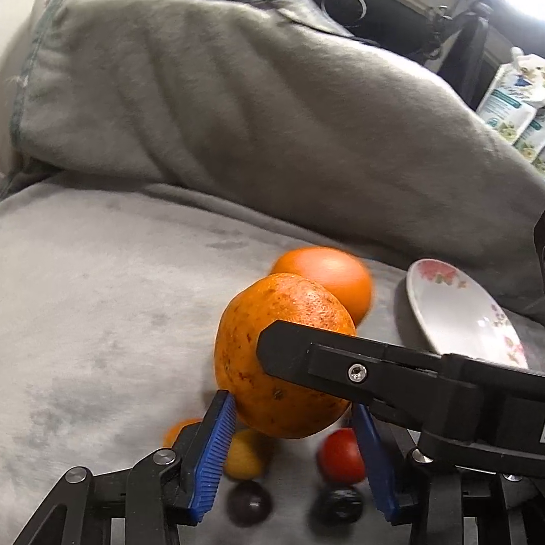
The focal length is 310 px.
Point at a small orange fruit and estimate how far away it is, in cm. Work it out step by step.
Pixel: (340, 272)
Endpoints: (290, 251), (370, 300)
Span in pixels = √((370 - 290)² + (300 - 251)²) = 94 px
Real span ≈ 6.1 cm
Distance = focal length × real span / span in pixels = 310 × 6.1 / 94 = 20.1 cm
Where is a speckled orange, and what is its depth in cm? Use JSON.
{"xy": [279, 408], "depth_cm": 11.1}
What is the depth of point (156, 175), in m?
0.245
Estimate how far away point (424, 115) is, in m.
0.201
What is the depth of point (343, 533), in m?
0.140
